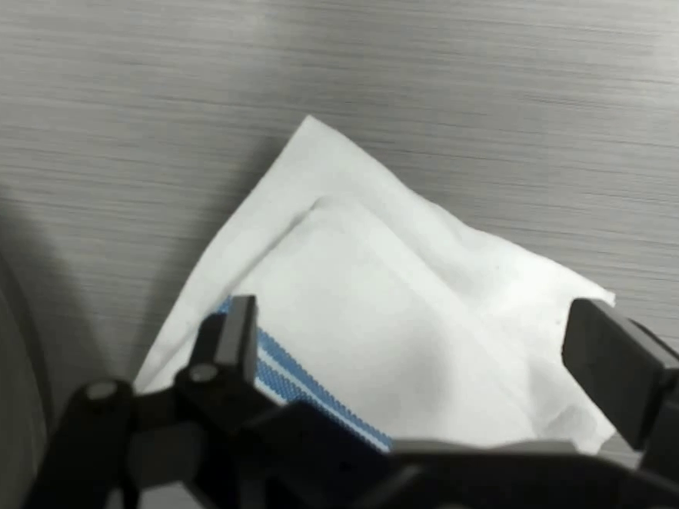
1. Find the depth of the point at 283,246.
8.5 inches.
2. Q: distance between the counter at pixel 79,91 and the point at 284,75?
3.6 inches.
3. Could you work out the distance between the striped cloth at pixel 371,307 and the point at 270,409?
4.7 inches.
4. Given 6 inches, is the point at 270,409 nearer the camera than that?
Yes.
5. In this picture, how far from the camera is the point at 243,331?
5.2 inches.
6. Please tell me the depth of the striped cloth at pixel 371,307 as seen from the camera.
8.5 inches.
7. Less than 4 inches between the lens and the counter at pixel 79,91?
No.
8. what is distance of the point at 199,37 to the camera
9.2 inches.
